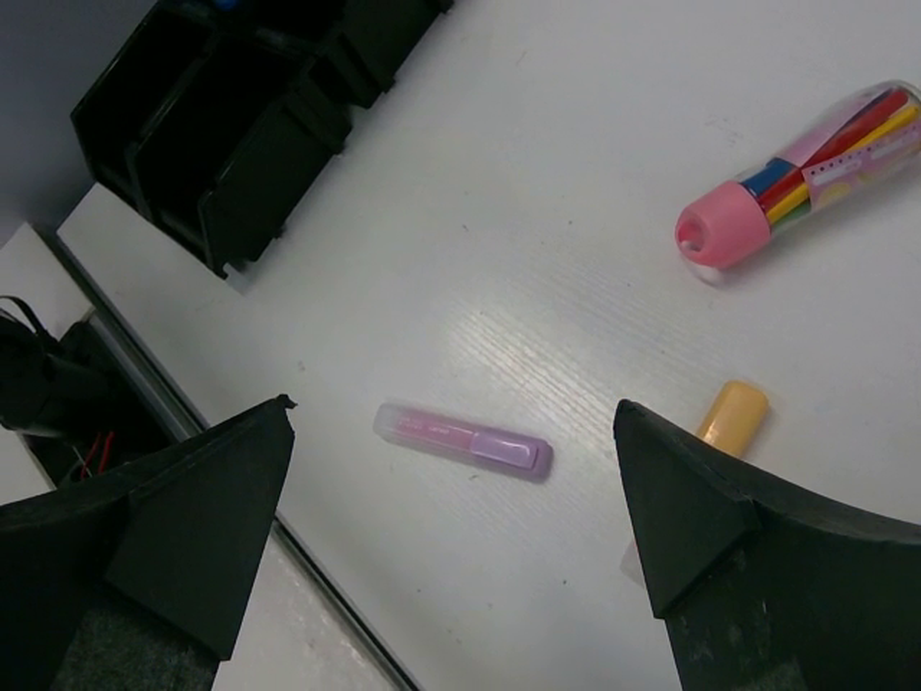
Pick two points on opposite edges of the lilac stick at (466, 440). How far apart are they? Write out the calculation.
Physical span ~ 12.0 cm
Endpoints: (375, 416), (552, 464)
Span in the image = sqrt((552 - 375)**2 + (464 - 416)**2) = 183 px
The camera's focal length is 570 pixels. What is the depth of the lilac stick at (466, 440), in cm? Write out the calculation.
Depth = focal length * physical span / span in the image = 570 * 12.0 / 183 = 37.4 cm
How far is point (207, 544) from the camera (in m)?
0.104
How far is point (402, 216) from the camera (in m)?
0.437
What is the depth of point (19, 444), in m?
0.512
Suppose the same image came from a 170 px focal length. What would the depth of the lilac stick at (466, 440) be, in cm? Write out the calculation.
Depth = focal length * physical span / span in the image = 170 * 12.0 / 183 = 11.1 cm
